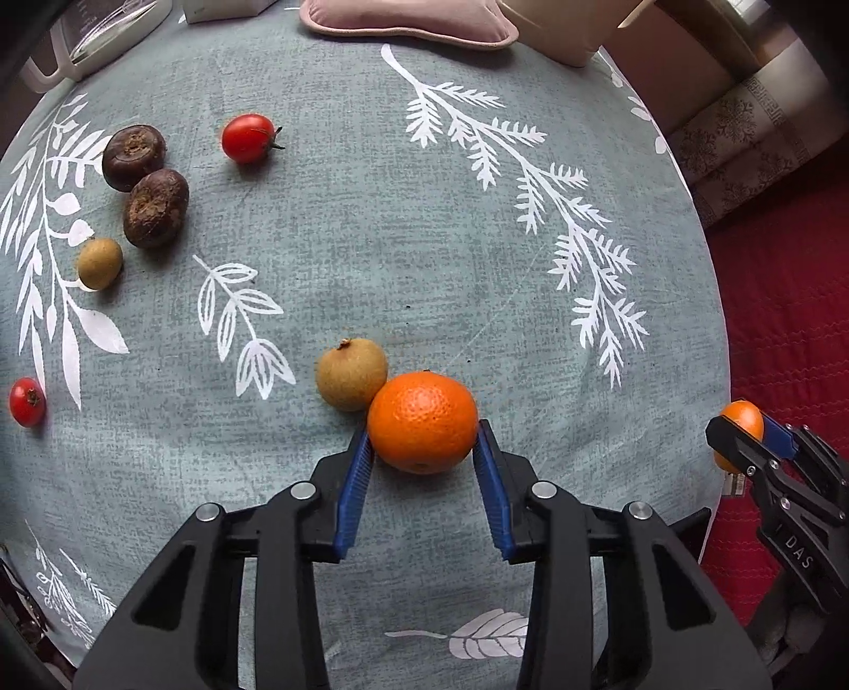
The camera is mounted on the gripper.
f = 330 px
[request] Could the gripper sweep through the whole right half of the photo and hit the tomato located at (x=249, y=137)?
[reply] no
[request] Is the right half of the image free of the tomato located at (x=249, y=137)?
[reply] yes
